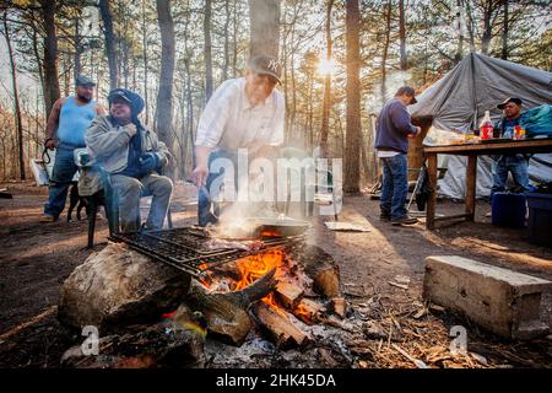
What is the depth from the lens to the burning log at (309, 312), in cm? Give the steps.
Opposite edges: (297, 303), (322, 318)
Actual size across the view ~ 18.8 cm
Size in pixels = sqrt((322 - 297)**2 + (318 - 303)**2) = 29 px
Focal length ~ 290 px
Distance = focal length * actual size / size in pixels = 290 * 18.8 / 29 = 188.0 cm
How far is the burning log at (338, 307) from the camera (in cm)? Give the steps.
Opposite edges: (338, 296), (342, 317)
Actual size across the view ~ 14.2 cm
Size in pixels = sqrt((342 - 338)**2 + (317 - 296)**2) = 21 px
Distance = focal length * actual size / size in pixels = 290 * 14.2 / 21 = 196.1 cm
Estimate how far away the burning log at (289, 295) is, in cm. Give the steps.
Opposite edges: (277, 283), (299, 302)
Actual size across the view ~ 18.6 cm
Size in pixels = sqrt((299 - 277)**2 + (302 - 283)**2) = 29 px
Distance = focal length * actual size / size in pixels = 290 * 18.6 / 29 = 186.0 cm
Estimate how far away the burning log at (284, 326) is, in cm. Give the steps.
Opposite edges: (256, 302), (299, 346)
Actual size across the view ~ 33.7 cm
Size in pixels = sqrt((299 - 256)**2 + (346 - 302)**2) = 62 px
Distance = focal length * actual size / size in pixels = 290 * 33.7 / 62 = 157.6 cm
